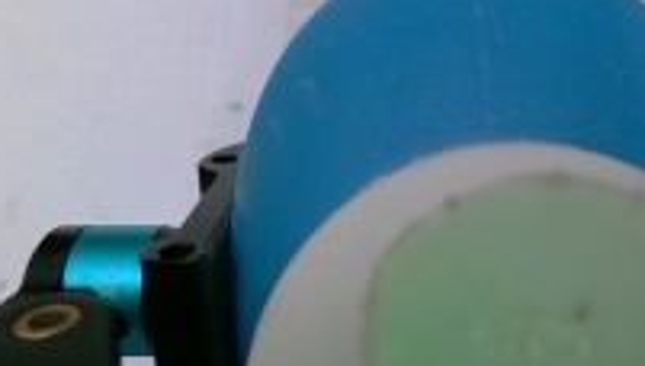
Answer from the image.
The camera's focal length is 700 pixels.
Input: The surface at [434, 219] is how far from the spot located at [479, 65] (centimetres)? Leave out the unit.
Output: 2.5
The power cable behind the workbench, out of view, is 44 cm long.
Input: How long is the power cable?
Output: The power cable is 44 cm long.
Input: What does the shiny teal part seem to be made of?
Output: It seems to be made of metal.
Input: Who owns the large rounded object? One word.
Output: Unknown
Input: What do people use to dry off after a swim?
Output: A towel
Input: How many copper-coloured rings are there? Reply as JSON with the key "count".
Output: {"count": 1}
